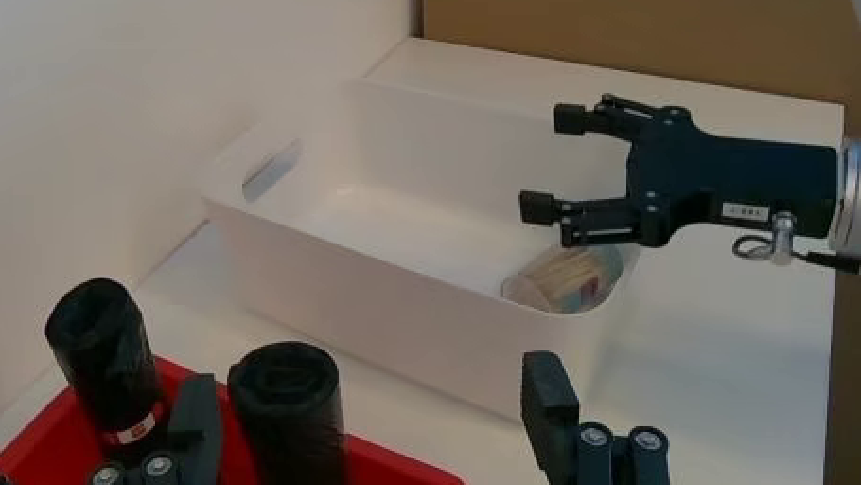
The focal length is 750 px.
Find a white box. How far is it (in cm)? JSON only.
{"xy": [364, 211], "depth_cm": 67.5}
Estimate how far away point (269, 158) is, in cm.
61.0
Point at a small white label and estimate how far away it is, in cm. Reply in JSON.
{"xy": [735, 211], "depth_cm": 36.7}
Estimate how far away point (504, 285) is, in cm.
58.1
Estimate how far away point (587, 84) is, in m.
0.855
